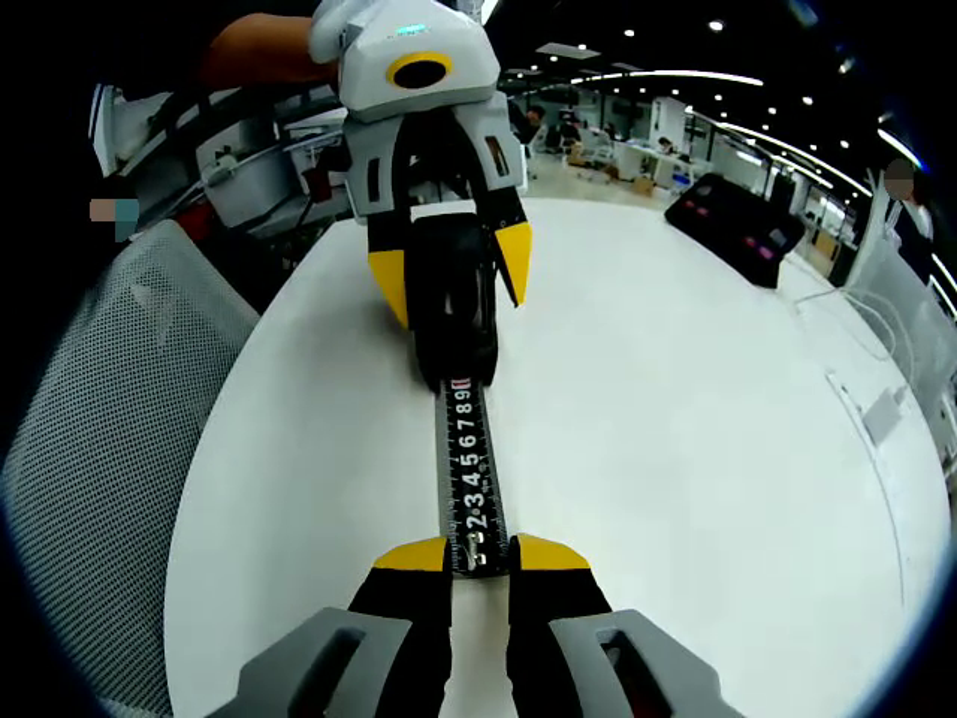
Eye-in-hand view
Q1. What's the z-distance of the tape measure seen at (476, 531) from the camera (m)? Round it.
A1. 0.12 meters.

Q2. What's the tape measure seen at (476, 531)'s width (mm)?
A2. About 25 millimeters.

